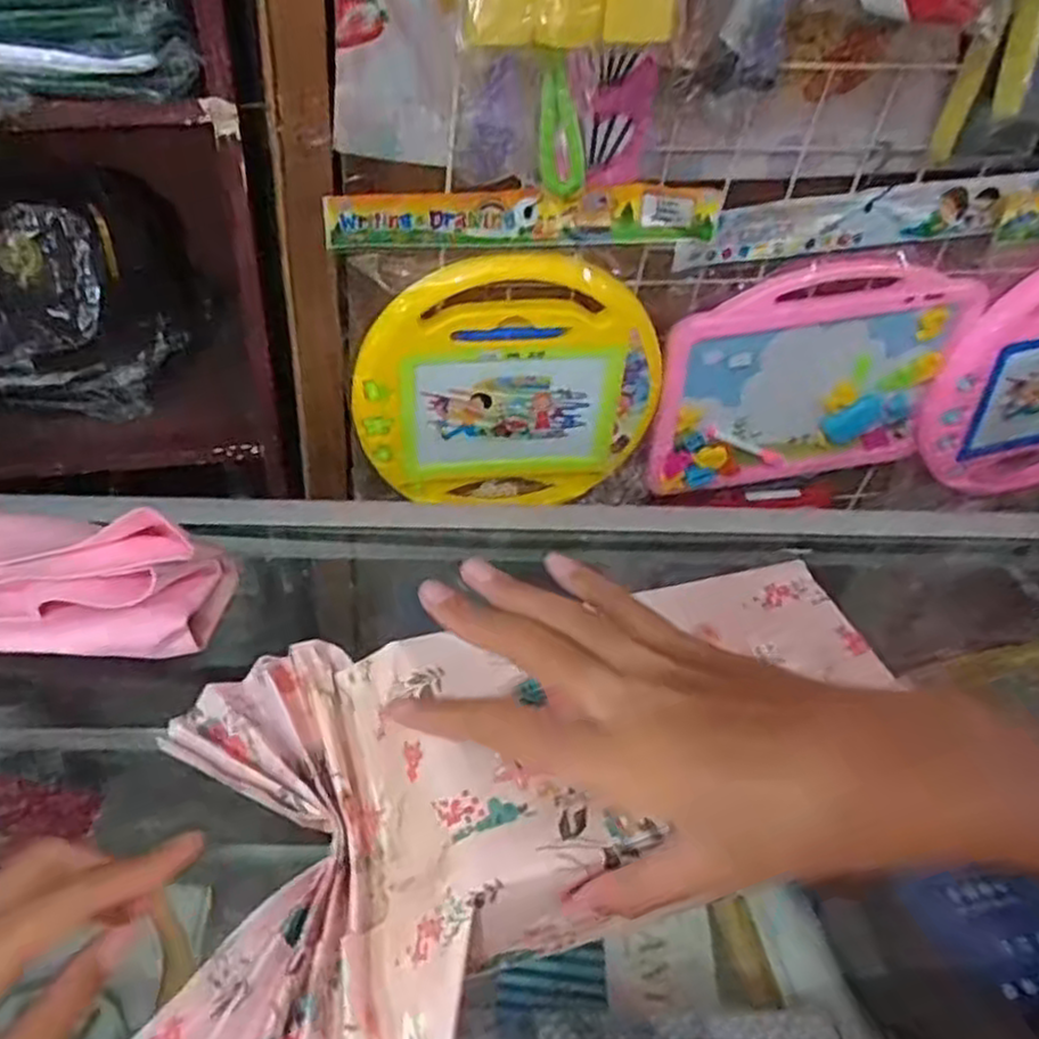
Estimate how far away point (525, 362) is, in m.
0.739
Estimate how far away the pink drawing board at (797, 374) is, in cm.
78.5
